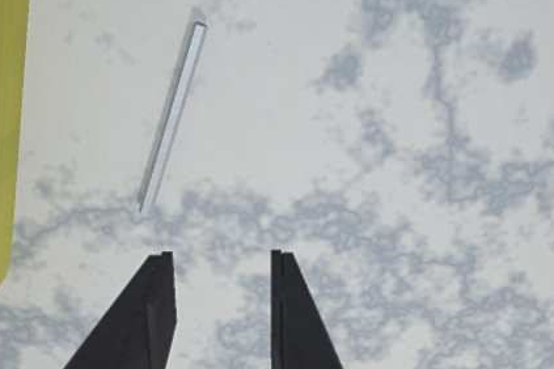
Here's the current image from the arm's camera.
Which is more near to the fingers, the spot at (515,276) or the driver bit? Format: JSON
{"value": "driver bit"}
